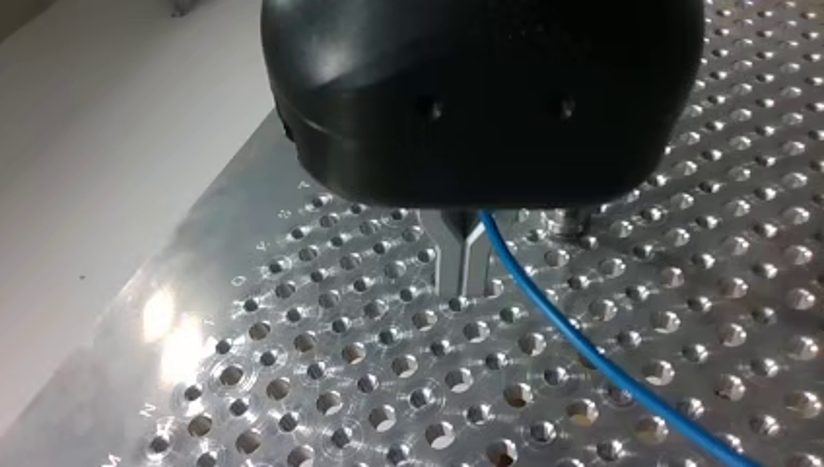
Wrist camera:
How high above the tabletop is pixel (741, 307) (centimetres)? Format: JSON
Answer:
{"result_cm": 0.0}
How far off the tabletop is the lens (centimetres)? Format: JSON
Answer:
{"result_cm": 17.7}
